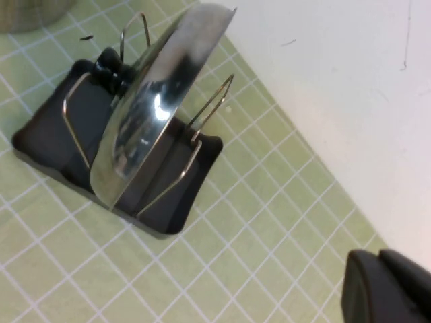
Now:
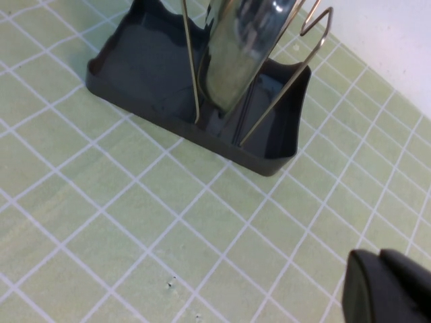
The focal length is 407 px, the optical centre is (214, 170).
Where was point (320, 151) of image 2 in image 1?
[219, 216]
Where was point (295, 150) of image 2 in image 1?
[183, 227]
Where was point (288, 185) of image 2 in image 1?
[178, 248]
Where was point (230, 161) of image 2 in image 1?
[130, 224]
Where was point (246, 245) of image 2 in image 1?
[122, 303]
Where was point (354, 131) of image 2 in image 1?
[259, 197]
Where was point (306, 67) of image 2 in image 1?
[218, 143]
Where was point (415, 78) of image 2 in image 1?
[333, 150]
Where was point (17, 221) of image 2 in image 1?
out of view
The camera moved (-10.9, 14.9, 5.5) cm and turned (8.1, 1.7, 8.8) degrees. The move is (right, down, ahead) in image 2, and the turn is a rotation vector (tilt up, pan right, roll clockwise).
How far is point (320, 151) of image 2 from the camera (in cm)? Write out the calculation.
Same point in image 1: (219, 216)
Lens distortion: small
Without the rotation = (219, 216) rotated by (-8.1, -1.7, -8.8) degrees = (219, 275)
Parallax in y = 275 − 151 = 124 px
Pixels from centre = 275 − 170 = 105 px
Depth = (focal length × move down − pixels from centre × move ahead) ÷ parallax = (407 × 14.9 − 105 × 5.5) ÷ 124 = (6064.3 − 577.5) ÷ 124 = 5486.8 ÷ 124 = 44.2 cm
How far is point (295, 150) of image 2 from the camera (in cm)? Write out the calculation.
Same point in image 1: (183, 227)
Lens distortion: small
Without the rotation = (183, 227) rotated by (-8.1, -1.7, -8.8) degrees = (184, 292)
Parallax in y = 292 − 150 = 142 px
Pixels from centre = 292 − 170 = 122 px
Depth = (focal length × move down − pixels from centre × move ahead) ÷ parallax = (407 × 14.9 − 122 × 5.5) ÷ 142 = (6064.3 − 671) ÷ 142 = 5393.3 ÷ 142 = 38.0 cm
